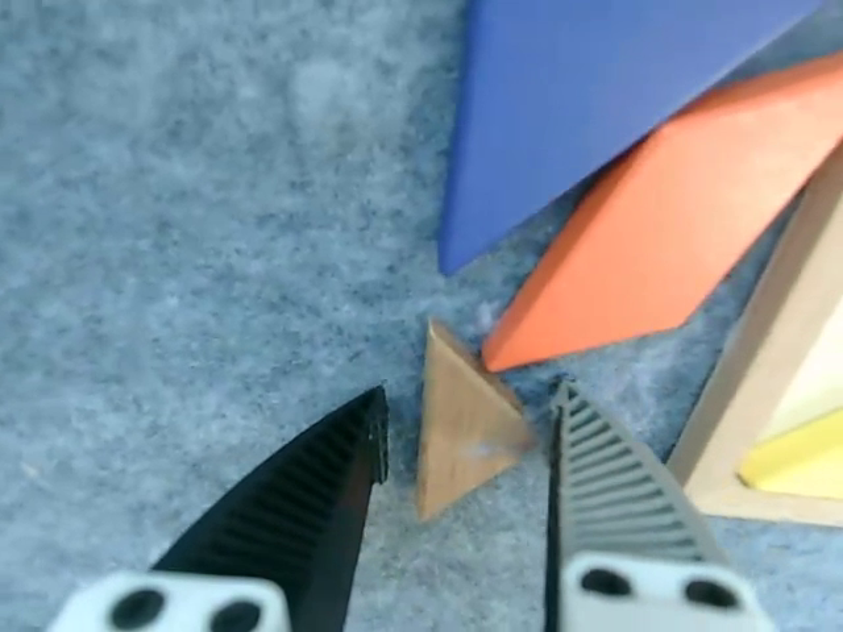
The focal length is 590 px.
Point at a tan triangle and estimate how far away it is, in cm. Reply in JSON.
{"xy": [476, 428], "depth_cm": 11.5}
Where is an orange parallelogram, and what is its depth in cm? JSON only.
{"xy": [675, 213], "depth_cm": 8.9}
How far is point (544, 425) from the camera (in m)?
0.121
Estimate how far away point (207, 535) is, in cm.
8.6
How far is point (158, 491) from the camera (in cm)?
12.9
